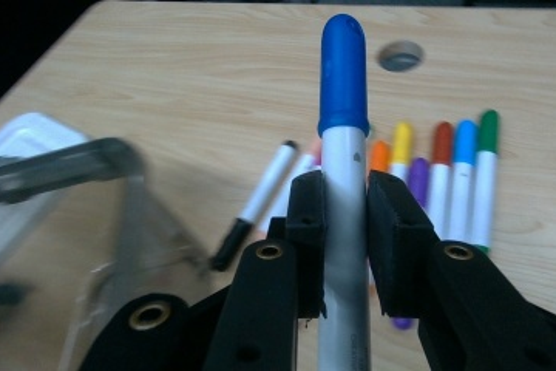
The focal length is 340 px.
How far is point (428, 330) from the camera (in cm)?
7.3
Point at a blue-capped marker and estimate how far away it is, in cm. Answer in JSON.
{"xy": [342, 119], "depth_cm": 11.2}
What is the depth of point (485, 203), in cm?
24.9
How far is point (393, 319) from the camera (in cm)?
23.0
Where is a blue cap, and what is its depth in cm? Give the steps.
Position in the image: (342, 40)
Opposite edges: (322, 74), (365, 74)
Size in pixels = 365 - 322 = 43 px
Real size ≈ 1.6 cm
Distance = focal length × real size / size in pixels = 340 × 1.6 / 43 = 12.7 cm
